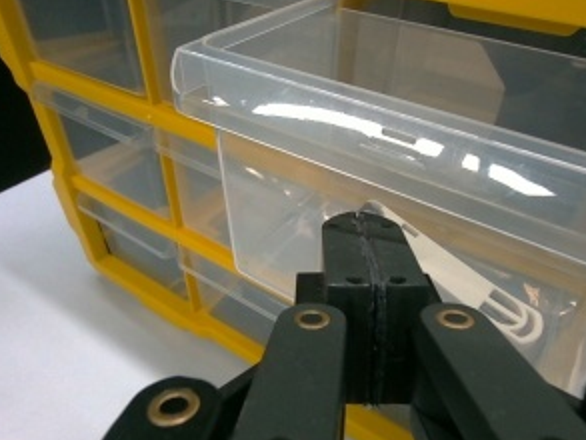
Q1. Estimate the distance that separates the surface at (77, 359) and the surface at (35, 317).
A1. Approximately 2.7 inches

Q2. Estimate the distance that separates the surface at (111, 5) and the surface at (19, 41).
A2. Approximately 4.2 inches

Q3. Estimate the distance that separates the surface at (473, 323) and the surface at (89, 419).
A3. Approximately 13.6 inches

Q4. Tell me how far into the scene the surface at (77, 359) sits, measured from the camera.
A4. Approximately 14.8 inches

